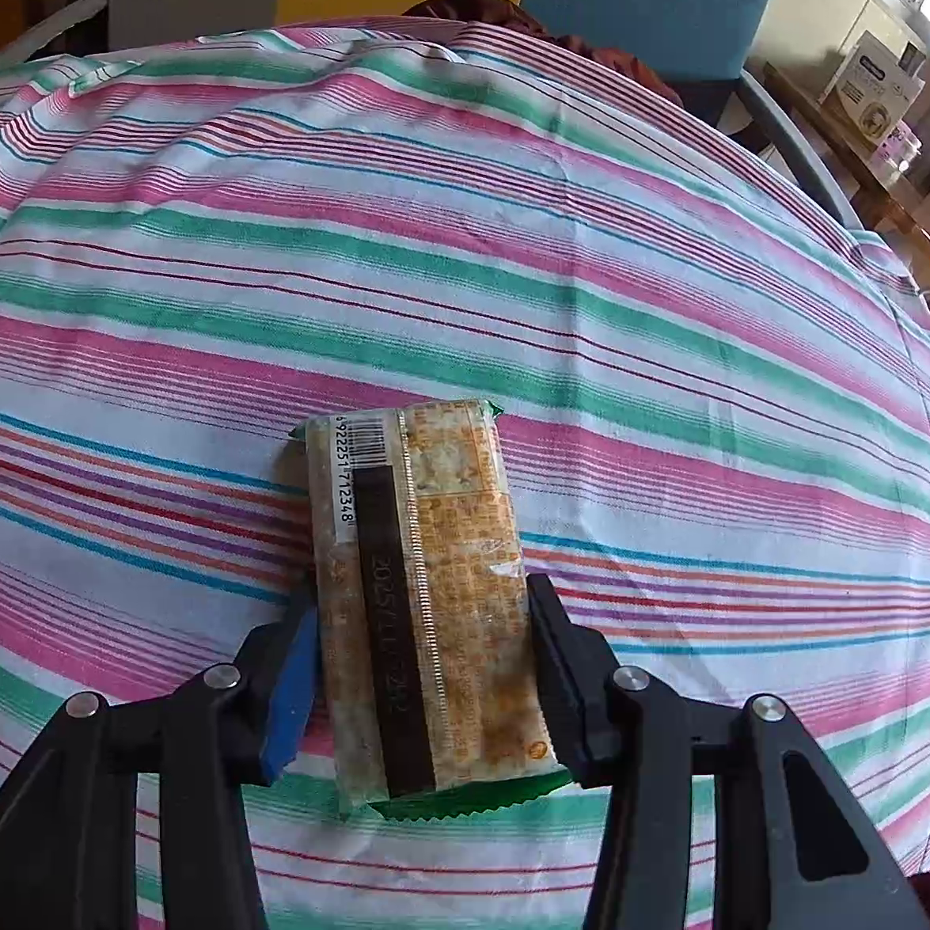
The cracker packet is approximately 0.046 m in width.
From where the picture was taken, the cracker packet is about 0.109 m away.
